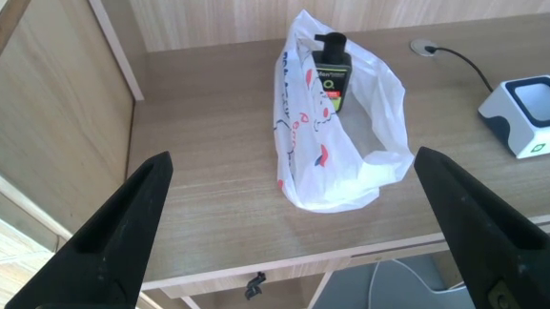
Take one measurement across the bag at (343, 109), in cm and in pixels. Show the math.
Physical size ~ 20.2 cm
Edges: (273, 114), (404, 106)
Apparent size = sqrt((404 - 273)**2 + (114 - 106)**2) = 131 px
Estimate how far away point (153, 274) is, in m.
0.382
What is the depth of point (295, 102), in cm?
41.6
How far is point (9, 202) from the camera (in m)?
0.238
